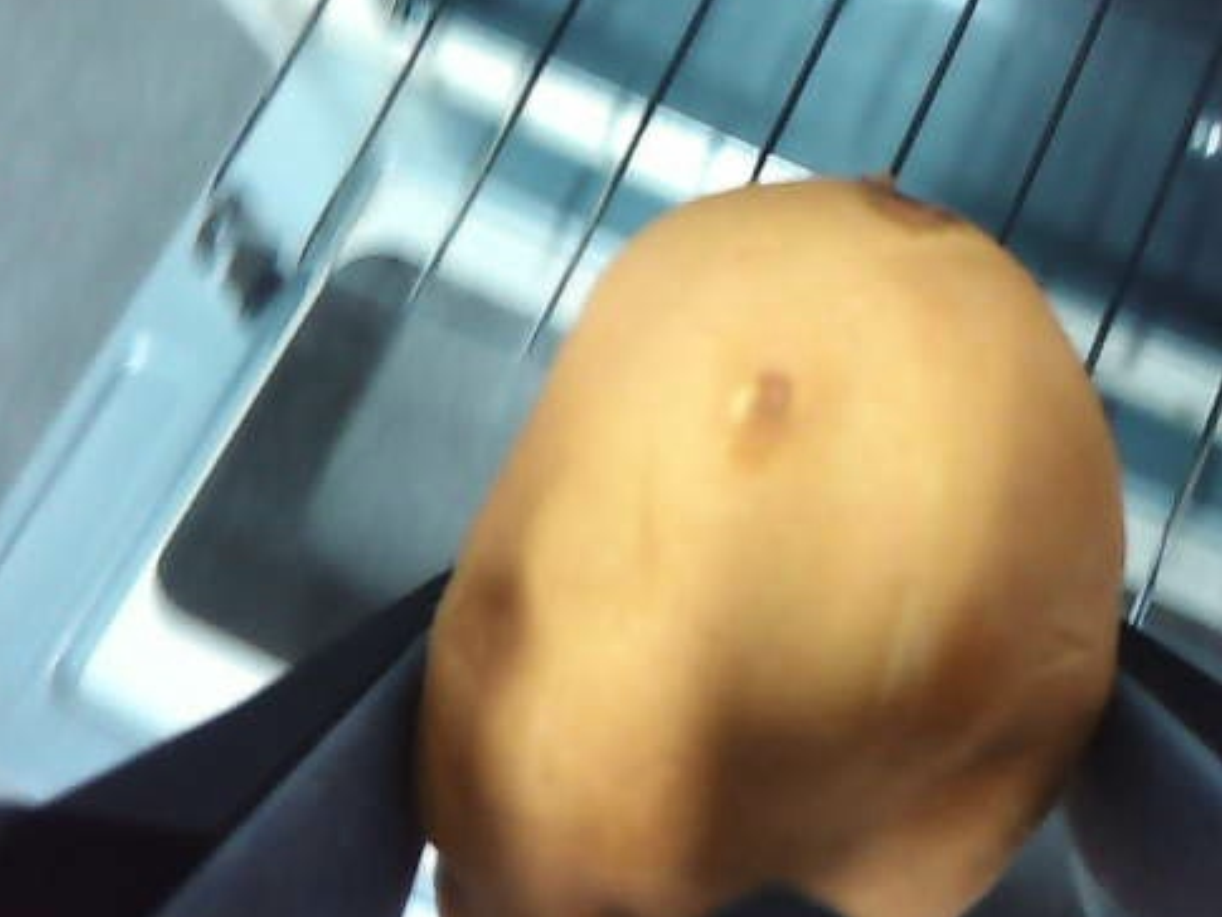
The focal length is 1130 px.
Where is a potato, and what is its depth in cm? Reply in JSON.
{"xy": [782, 583], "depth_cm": 7.9}
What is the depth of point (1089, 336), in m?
0.258
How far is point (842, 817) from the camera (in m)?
0.082
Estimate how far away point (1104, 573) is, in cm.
9.4
